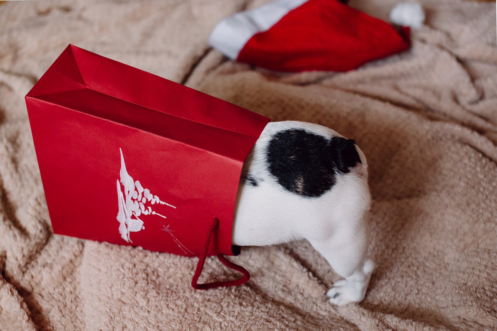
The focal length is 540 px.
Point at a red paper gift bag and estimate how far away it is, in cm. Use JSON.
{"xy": [137, 156], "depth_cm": 60.3}
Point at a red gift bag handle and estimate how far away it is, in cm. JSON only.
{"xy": [223, 261], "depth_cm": 67.9}
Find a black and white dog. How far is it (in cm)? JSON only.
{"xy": [308, 200], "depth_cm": 58.9}
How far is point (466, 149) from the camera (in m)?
0.840
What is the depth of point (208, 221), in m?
0.627
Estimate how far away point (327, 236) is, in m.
0.616
